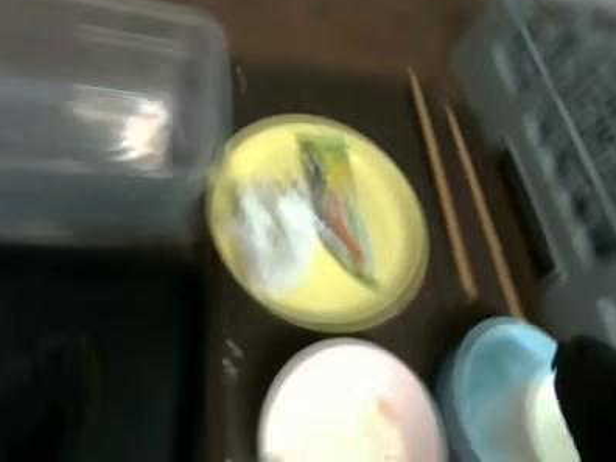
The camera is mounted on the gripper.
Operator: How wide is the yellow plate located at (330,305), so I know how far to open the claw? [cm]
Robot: Approx. 19.6cm
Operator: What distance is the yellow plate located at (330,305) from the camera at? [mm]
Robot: Approx. 393mm
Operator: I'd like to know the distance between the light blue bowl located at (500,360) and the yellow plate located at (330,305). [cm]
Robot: Approx. 14.1cm
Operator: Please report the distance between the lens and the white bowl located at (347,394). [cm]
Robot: Approx. 35.2cm
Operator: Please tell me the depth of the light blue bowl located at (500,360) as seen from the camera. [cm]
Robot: Approx. 39.8cm
